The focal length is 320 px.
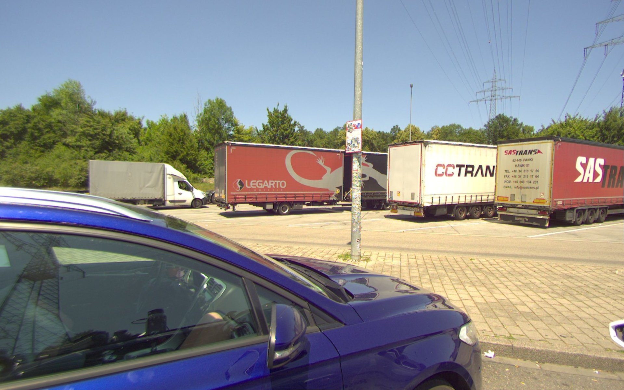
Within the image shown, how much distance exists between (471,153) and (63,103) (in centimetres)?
4573

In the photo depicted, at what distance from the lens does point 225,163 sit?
17300mm

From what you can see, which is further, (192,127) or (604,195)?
(192,127)

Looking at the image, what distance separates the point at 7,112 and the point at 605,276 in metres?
54.0

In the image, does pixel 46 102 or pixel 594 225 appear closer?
pixel 594 225

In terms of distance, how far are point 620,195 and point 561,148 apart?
762 cm

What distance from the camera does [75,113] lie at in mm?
41050

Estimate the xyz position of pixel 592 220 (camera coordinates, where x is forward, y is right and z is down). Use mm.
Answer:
(17033, 14817, 1159)

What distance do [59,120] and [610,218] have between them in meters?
59.0

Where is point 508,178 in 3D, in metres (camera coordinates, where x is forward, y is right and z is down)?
(15.73, 9.56, -0.90)

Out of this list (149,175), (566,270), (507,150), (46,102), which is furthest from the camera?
(46,102)

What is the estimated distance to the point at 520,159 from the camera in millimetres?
15243

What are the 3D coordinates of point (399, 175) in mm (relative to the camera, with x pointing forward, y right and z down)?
(17008, 4547, -1096)

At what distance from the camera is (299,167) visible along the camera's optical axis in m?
19.5

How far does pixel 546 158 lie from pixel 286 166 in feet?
42.5

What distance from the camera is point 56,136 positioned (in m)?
42.5

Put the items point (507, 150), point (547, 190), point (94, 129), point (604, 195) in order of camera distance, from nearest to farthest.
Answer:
point (547, 190)
point (507, 150)
point (604, 195)
point (94, 129)

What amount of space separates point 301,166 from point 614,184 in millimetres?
17609

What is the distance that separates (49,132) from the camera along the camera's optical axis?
42.3 meters

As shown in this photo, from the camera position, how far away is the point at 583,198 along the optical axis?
1611cm

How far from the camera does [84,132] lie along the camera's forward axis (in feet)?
121

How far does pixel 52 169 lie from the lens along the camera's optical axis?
28218 millimetres

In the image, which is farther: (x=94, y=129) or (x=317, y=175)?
(x=94, y=129)
